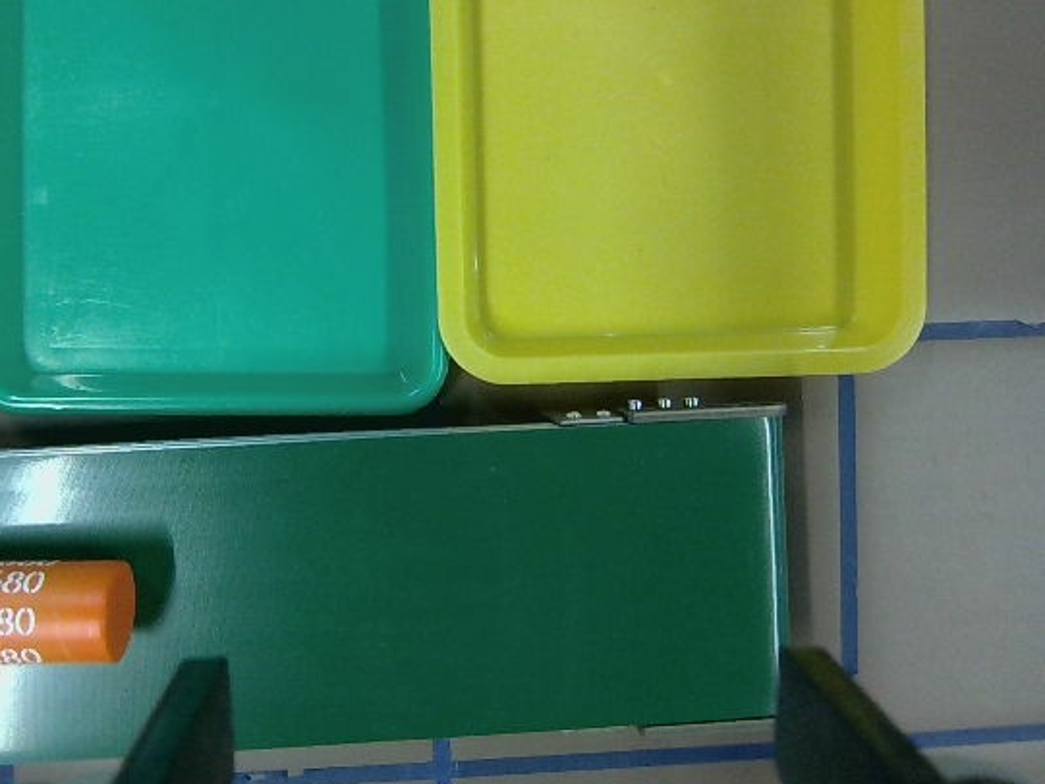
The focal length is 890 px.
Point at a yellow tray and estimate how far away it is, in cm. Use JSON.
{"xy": [682, 68], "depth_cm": 50.4}
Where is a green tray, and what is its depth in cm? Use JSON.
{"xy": [197, 60], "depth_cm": 49.1}
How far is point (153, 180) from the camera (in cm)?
49.2
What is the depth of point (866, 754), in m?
0.115
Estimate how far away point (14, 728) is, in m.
0.435
